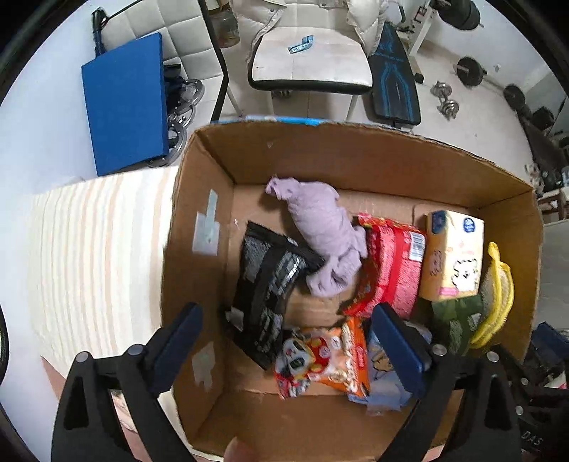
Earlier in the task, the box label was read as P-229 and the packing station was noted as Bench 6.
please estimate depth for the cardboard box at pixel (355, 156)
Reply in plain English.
Roughly 15.6 cm from the viewpoint.
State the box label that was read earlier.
The box label was read as P-229.
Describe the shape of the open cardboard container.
It is a rectangular box with an open top.
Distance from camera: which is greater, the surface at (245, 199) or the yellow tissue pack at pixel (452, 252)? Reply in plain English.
The surface at (245, 199).
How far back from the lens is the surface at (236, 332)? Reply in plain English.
19.9 cm.
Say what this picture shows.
The picture looks down into an open cardboard box holding various packets and soft items, with black gripper parts at the lower edge.
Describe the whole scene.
An open cardboard box holding colourful packets, a small carton and some soft items sits beside a striped cloth. Black gripper parts reach in from the bottom of the view. Behind the box are white padded chairs, and dumbbells lie on the floor.
